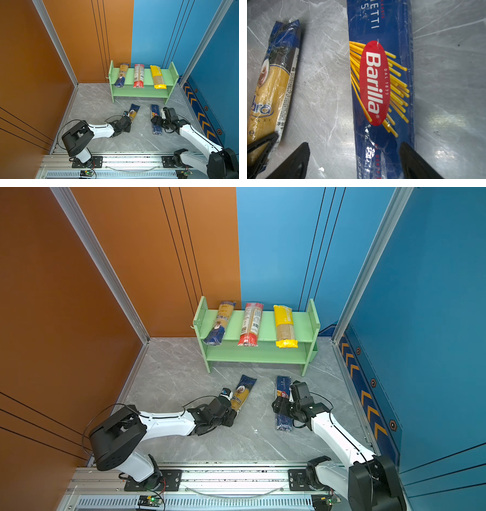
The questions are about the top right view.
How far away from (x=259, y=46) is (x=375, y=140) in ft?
1.175

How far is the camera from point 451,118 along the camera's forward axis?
12.9 centimetres

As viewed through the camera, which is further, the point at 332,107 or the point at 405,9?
the point at 332,107

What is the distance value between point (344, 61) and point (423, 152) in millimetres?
159

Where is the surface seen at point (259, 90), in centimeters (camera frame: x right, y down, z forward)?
(-19.6, 0.1, 17.4)

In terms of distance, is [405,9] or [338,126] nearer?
[405,9]

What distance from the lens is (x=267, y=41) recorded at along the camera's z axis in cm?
23.8

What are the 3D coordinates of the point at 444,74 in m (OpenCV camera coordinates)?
(0.088, -0.016, 0.130)

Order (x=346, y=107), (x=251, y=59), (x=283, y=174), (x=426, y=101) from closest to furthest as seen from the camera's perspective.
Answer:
(x=283, y=174)
(x=426, y=101)
(x=346, y=107)
(x=251, y=59)

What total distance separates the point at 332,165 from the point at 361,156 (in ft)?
0.330

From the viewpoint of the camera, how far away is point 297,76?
0.206 meters

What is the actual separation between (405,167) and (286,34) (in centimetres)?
24.8

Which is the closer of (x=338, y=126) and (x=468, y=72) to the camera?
(x=468, y=72)

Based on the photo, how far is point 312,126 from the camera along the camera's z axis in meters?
0.195

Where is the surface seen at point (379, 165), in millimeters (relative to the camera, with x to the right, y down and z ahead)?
(12, 73, 112)

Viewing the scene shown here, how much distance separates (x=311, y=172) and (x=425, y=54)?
0.271 meters

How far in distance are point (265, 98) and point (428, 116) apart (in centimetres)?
25.9

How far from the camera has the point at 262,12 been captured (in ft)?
0.794

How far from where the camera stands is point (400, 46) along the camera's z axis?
4.44 inches

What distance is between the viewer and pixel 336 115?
0.178m

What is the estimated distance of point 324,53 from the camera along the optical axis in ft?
0.599

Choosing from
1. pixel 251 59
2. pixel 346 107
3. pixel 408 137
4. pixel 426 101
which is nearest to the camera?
pixel 408 137

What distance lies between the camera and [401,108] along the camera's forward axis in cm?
11.1
